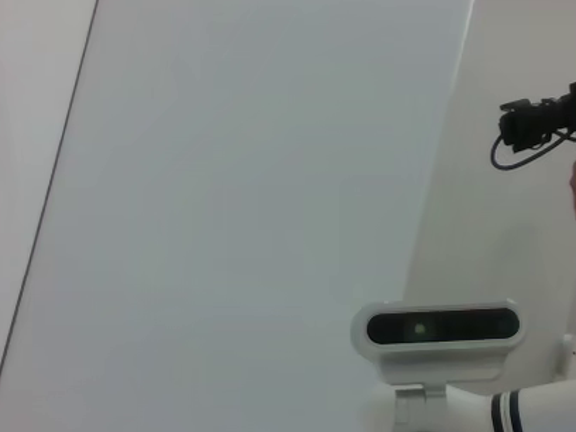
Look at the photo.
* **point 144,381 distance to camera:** 87 centimetres
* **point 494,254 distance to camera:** 181 centimetres
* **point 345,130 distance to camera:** 90 centimetres
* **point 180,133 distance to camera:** 90 centimetres
